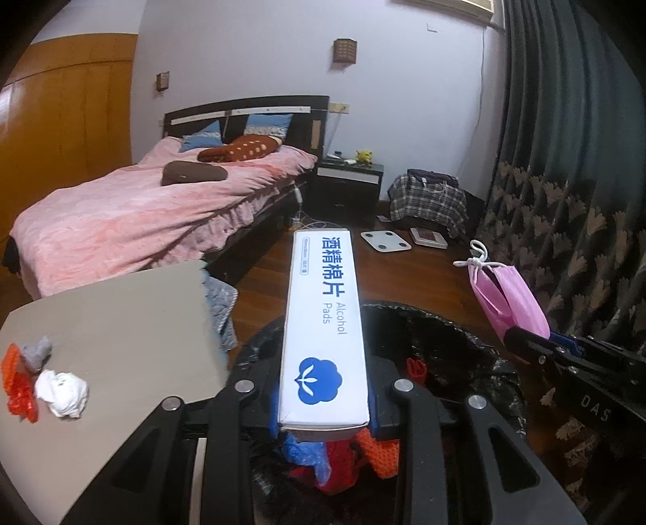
Operator: Which sits closer to the camera, the beige desk @ (120, 315) or point (140, 292), in this frame?
Robot: The beige desk @ (120, 315)
Operator: Quick one: depth of point (243, 305)?
Robot: 107.4 cm
Operator: What is the Euclidean distance between point (140, 292) and point (449, 325)?
Robot: 50.5 cm
Operator: Please report the distance between the lens and point (167, 169).
Robot: 93.0 cm
